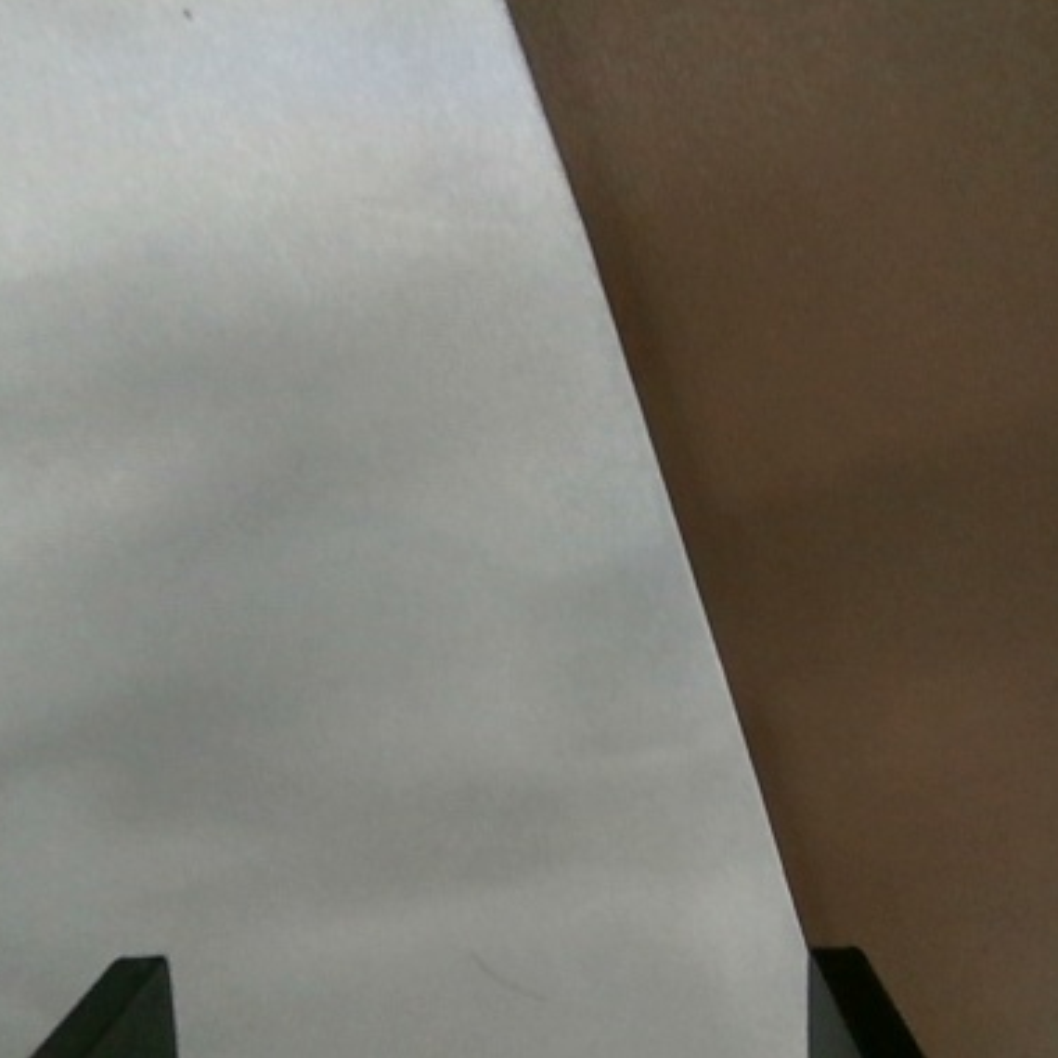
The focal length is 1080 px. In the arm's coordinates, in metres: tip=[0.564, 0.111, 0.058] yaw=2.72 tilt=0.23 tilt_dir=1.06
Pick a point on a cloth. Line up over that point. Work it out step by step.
Cloth: at (90, 460)
Spot straight below the gripper: (516, 763)
Error right in the picture ≈ -0.078 m
Error up in the picture ≈ 0.065 m
Picture right, in the arm's axes = (cos(yaw), sin(yaw)) = (cos(2.72), sin(2.72)) = (-0.912, 0.409)
Picture up, in the arm's axes = (-sin(yaw), cos(yaw)) = (-0.409, -0.912)
Move = error right × picture right + error up × picture up = -0.078 × (-0.912, 0.409) + 0.065 × (-0.409, -0.912) = (0.045, -0.091) m
Goal = tip + move = (0.564, 0.111) + (0.045, -0.091) = (0.609, 0.020) m
Distance to move = √(0.045² + (-0.091)²) = 0.102 m
Lined up before the move (within 0.02 m)? 0.102 ≥ 0.02, so no
